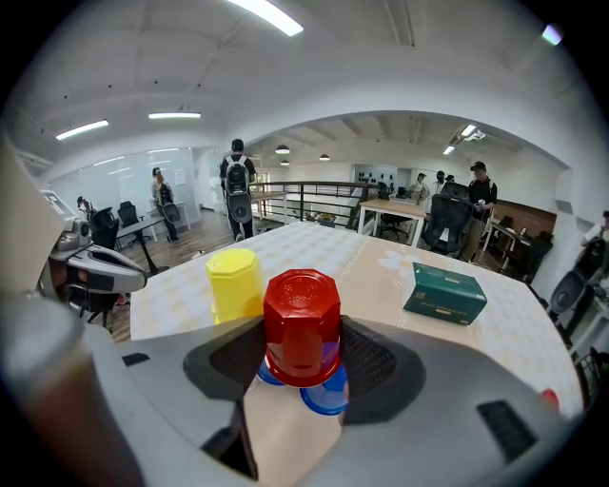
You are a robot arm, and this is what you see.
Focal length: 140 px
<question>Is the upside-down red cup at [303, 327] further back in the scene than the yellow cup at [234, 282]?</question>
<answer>Nope.</answer>
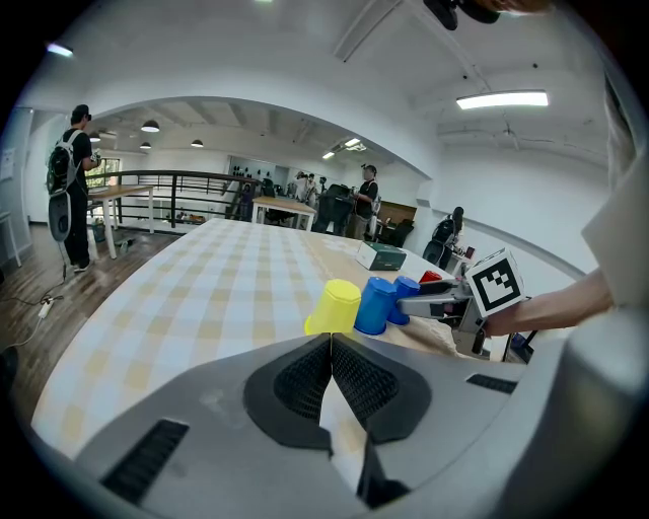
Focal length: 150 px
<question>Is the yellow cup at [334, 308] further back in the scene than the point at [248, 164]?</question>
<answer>Nope.</answer>
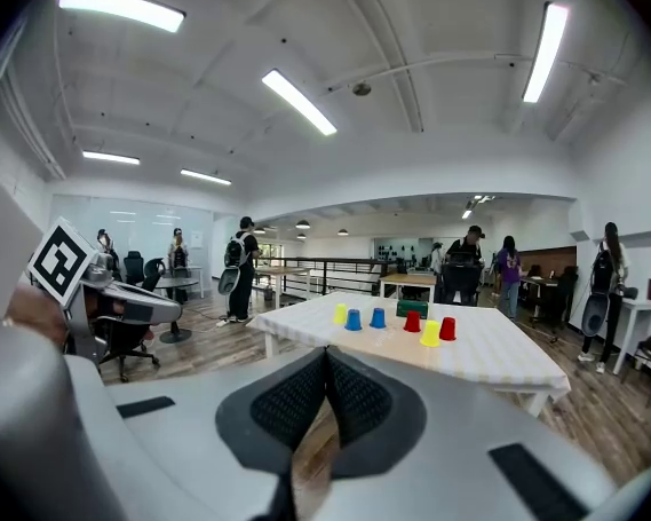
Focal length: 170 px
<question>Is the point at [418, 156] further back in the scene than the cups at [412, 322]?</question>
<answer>Yep.</answer>
